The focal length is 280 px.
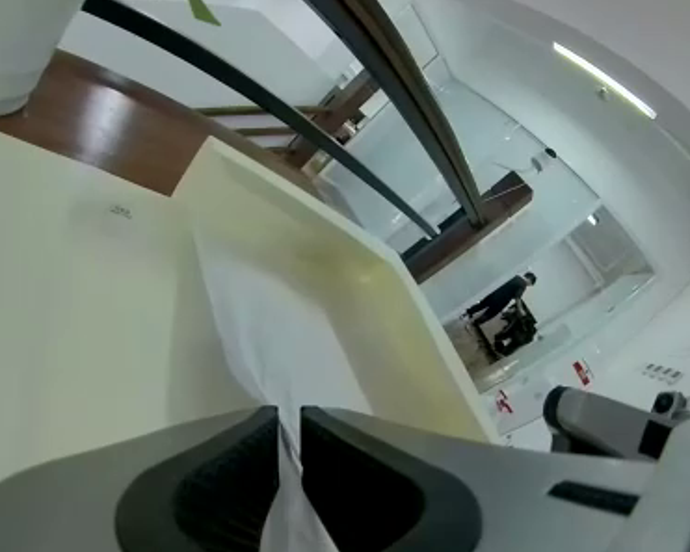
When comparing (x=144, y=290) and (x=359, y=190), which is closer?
(x=144, y=290)

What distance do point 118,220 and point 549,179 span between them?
369.5 cm

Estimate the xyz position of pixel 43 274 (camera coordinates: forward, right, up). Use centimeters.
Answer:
(7.9, -12.6, 0.1)

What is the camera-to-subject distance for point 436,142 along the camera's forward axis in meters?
0.677

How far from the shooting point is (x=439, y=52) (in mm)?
2947

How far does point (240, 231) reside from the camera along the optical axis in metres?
0.198

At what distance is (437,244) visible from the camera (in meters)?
1.238

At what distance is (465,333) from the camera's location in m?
3.852

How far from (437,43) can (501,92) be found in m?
0.940

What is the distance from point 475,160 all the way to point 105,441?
3.755 meters

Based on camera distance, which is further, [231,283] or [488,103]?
[488,103]

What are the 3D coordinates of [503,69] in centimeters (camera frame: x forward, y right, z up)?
(258.2, 182.6, 223.4)

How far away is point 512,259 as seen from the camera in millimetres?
2945

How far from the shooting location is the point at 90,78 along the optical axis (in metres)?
0.165

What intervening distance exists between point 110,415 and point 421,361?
20.5 centimetres

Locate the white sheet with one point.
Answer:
[259, 333]

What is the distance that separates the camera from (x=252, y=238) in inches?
8.05

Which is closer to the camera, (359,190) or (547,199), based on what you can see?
(547,199)
